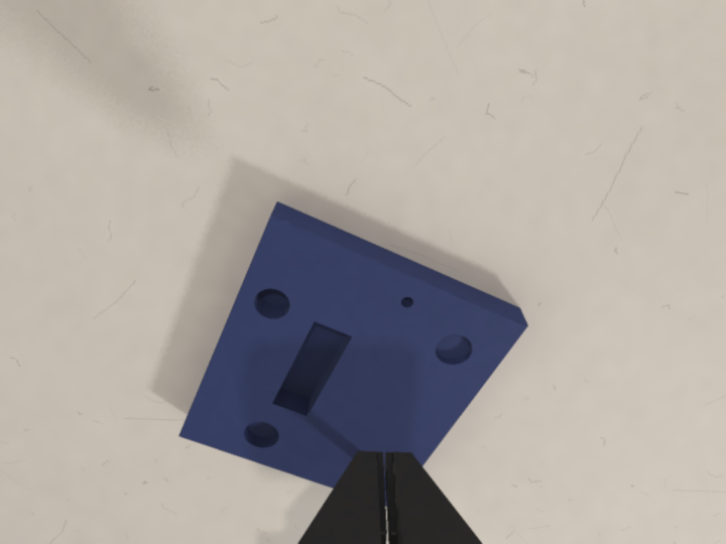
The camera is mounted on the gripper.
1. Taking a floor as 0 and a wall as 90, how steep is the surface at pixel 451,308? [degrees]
0°
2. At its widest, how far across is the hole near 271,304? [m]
0.013m
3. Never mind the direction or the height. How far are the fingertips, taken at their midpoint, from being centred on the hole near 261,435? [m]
0.069m
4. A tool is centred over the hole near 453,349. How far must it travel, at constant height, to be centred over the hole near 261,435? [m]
0.093m
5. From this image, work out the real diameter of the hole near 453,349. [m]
0.015m
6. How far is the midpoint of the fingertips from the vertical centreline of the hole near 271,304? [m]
0.048m
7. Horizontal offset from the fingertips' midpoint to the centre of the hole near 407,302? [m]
0.026m
